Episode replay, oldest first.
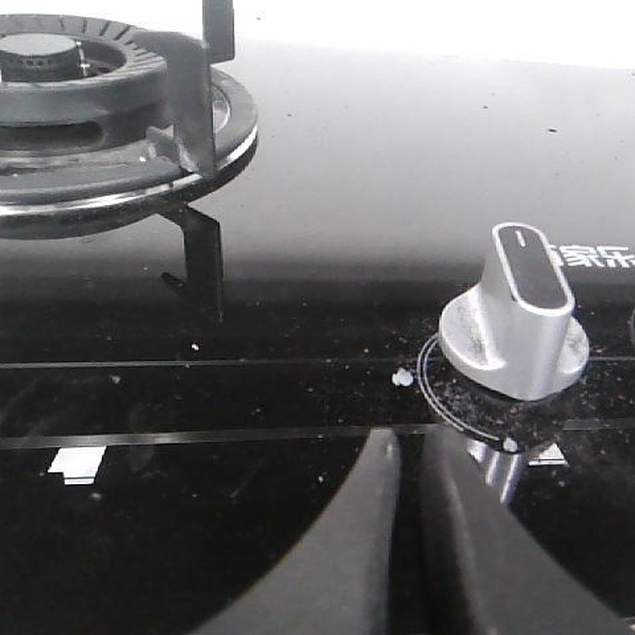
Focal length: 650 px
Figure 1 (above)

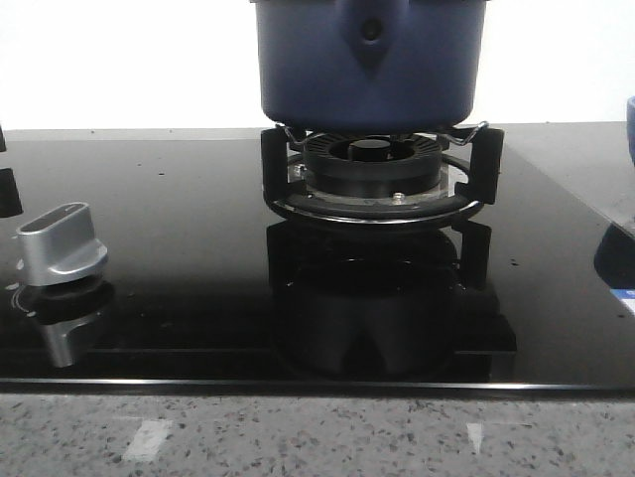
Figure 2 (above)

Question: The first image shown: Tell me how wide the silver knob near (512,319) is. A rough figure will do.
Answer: 38 millimetres

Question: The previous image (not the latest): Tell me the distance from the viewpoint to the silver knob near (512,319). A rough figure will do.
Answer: 166 millimetres

